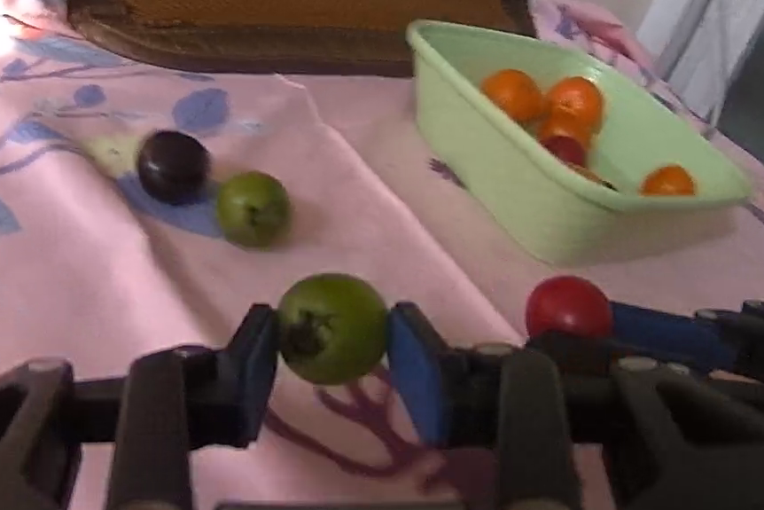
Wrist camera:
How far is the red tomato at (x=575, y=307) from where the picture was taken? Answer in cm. Depth: 18.2 cm.
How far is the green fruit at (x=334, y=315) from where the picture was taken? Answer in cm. Depth: 14.5 cm.
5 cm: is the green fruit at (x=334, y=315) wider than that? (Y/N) N
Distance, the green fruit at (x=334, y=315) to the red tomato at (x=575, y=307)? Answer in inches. Around 3.1 in.
